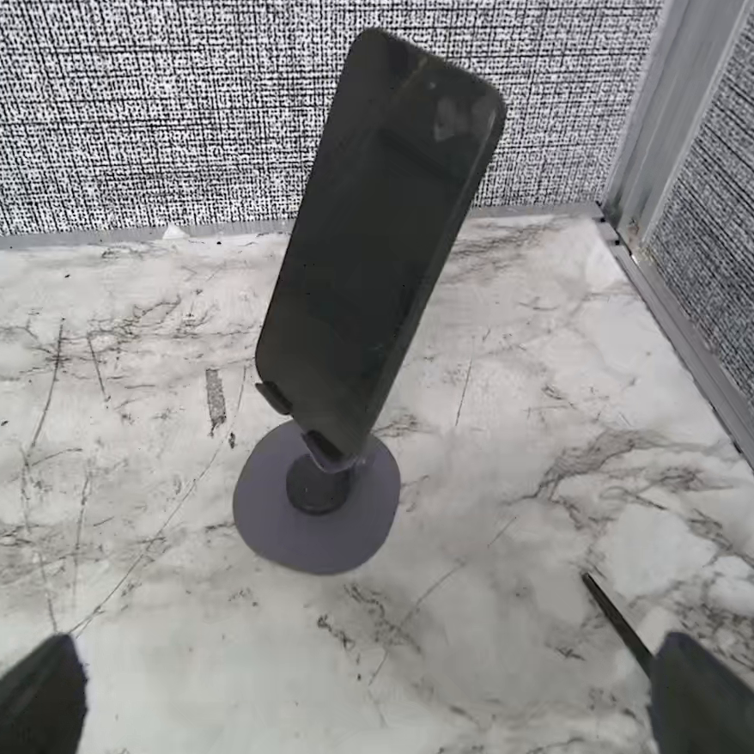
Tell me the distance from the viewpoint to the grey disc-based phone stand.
28.3 centimetres
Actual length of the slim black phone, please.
14.5 centimetres
